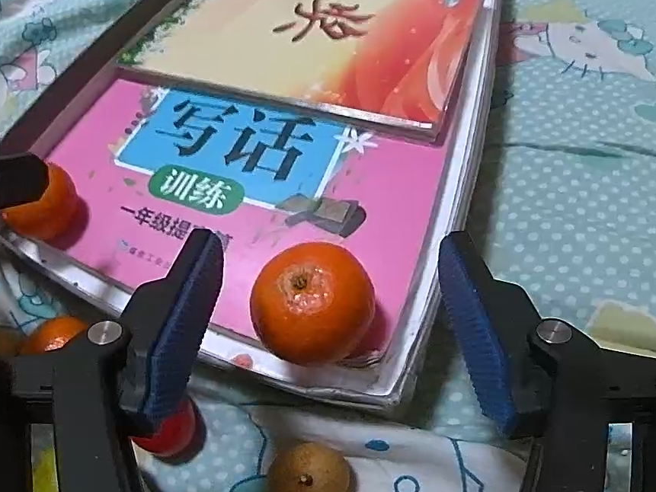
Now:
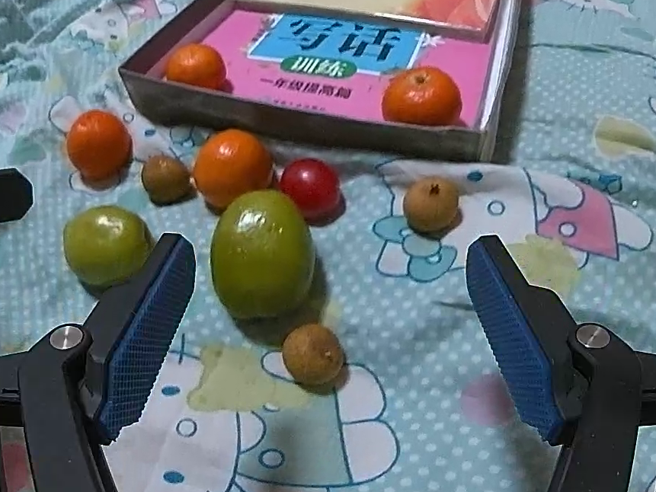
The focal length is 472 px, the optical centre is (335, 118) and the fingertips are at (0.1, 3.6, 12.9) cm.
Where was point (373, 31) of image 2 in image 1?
[278, 124]
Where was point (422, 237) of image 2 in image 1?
out of view
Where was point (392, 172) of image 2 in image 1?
[261, 415]
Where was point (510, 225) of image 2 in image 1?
out of view
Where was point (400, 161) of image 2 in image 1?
[273, 404]
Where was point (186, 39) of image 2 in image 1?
[47, 133]
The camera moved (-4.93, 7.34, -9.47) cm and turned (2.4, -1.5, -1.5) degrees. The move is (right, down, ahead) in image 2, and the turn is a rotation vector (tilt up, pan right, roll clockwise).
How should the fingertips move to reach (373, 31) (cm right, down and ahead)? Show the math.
In image 1: (278, 124)
Lens distortion: small
Corrected for the turn = (278, 124) rotated by (-2.4, 1.5, 1.5) degrees = (290, 142)
Parallax in y = 142 - 31 = 111 px
Pixels from centre = 142 - 118 = 24 px
Depth = (focal length * move down - pixels from centre * move ahead) / parallax = (472 * 7.34 - 24 * (-9.47)) / 111 = (3464.48 - (-227.28)) / 111 = 3691.76 / 111 = 33.3 cm
Right of the camera = (x - centre x) * depth / focal length = (373 - 335) * 33.3 / 472 = 2.7 cm
Down from the camera = (y - centre y) * depth / focal length = (31 - 118) * 33.3 / 472 = -6.1 cm
Offset = (right, down, depth) - fingertips = (2.7, -6.1, 33.3) - (0.1, 3.6, 12.9) = (2.6, -9.7, 20.4) cm
Between the fingers? no
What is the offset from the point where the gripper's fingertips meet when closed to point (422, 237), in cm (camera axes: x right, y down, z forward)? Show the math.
In image 1: out of view, so can't triangulate
Depth by eye ≈ 19.4 cm
Right of the camera ≈ 3.7 cm
Down from the camera ≈ 5.0 cm
Offset = (right, down, depth) - fingertips = (3.7, 5.0, 19.4) - (0.1, 3.6, 12.9) = (3.6, 1.4, 6.5) cm
Between the fingers? no
